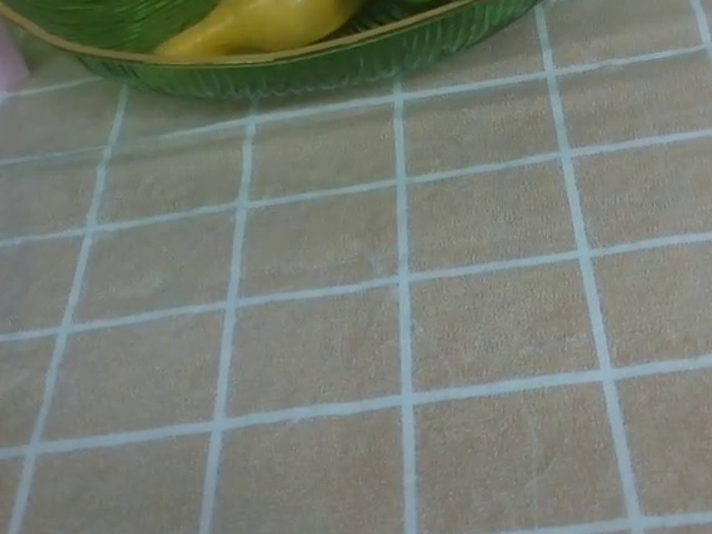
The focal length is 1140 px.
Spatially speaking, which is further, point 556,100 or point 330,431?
point 556,100

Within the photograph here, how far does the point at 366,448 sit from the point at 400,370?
2.4 centimetres

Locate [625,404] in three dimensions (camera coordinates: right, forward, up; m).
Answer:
(0.063, 0.267, -0.032)

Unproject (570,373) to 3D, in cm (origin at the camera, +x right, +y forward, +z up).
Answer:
(5.2, 27.6, -2.6)

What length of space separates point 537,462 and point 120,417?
0.109 meters

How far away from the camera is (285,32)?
35.4 cm

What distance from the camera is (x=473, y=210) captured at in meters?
0.321

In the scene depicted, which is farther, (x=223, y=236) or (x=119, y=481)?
(x=223, y=236)

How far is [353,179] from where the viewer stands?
34.2 cm

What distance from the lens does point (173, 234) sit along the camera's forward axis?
34.4 cm

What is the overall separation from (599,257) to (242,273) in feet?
0.327

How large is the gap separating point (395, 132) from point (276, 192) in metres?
0.041

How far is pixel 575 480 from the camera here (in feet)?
0.843

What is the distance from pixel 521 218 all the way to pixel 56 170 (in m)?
0.159

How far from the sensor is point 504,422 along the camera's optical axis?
27.1cm

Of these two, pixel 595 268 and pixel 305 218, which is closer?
pixel 595 268

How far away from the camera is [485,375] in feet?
0.924

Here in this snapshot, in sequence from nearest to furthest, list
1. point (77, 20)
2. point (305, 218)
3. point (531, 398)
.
1. point (531, 398)
2. point (305, 218)
3. point (77, 20)

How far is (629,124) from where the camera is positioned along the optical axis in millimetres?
330

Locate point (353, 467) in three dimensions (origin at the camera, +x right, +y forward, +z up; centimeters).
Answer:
(-0.1, 27.3, -4.8)

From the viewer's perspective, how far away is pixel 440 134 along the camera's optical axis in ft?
1.141

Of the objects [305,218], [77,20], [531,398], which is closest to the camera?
[531,398]

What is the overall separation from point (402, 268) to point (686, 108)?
0.316ft
